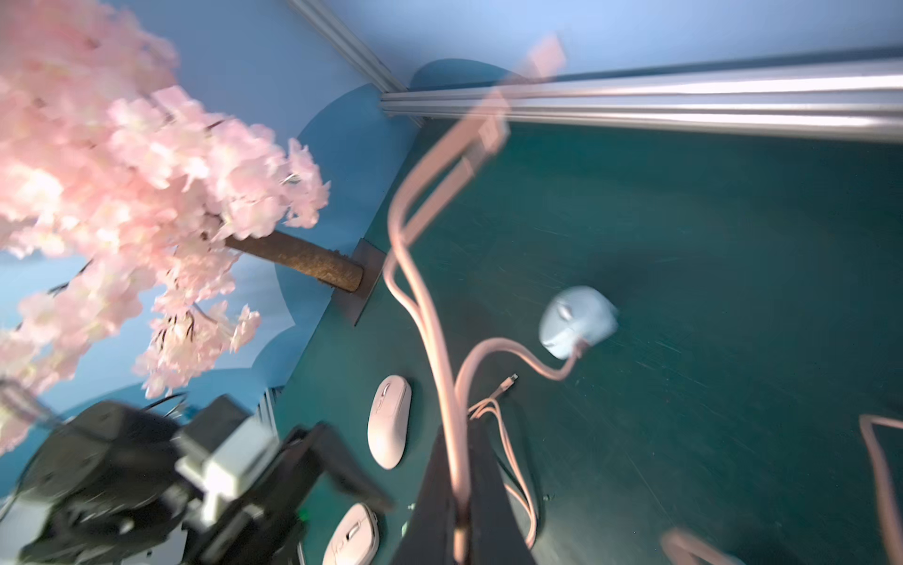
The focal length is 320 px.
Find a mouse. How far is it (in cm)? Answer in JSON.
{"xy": [387, 428], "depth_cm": 42.8}
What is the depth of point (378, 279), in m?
0.64
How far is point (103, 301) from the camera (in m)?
0.29
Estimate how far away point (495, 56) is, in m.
0.45
